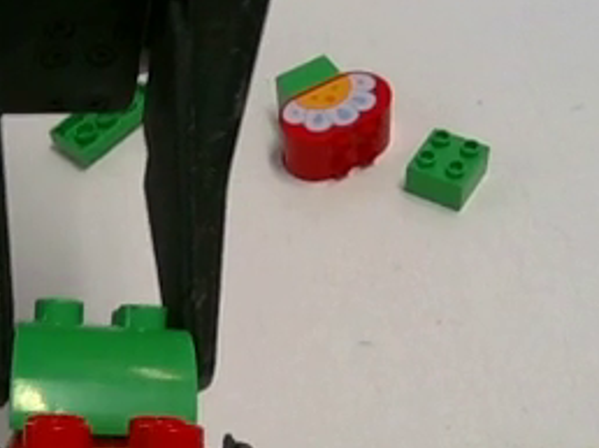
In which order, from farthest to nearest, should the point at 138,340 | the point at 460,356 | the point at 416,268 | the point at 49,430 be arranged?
the point at 416,268 → the point at 460,356 → the point at 138,340 → the point at 49,430

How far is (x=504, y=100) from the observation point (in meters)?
0.548

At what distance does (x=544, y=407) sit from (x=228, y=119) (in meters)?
0.294

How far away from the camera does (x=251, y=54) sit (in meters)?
0.175

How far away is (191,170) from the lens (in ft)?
0.570

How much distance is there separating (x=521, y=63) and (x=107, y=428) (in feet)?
1.536

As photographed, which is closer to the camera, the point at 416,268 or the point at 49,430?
the point at 49,430

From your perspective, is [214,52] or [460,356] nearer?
[214,52]

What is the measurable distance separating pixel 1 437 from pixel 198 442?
0.330m

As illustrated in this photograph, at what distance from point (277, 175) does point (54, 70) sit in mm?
318

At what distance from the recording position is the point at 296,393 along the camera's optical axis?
1.419ft

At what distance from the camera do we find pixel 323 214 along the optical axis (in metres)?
0.502

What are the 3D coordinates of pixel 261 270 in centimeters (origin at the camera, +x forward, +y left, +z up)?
(48.1, 2.1, -2.5)

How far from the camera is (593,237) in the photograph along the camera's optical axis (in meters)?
0.483

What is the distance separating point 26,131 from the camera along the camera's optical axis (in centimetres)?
56.2

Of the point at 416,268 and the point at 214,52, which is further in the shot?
the point at 416,268

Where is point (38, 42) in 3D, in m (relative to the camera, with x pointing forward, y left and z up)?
(0.202, 0.058, 0.040)

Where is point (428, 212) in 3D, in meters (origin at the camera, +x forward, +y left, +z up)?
(0.499, -0.066, 0.005)

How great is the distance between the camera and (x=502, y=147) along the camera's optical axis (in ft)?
1.725

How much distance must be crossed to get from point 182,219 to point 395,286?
0.302 m

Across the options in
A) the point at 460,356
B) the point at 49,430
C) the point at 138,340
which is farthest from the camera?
the point at 460,356

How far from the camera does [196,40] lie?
0.170 m

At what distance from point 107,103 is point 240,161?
1.024ft
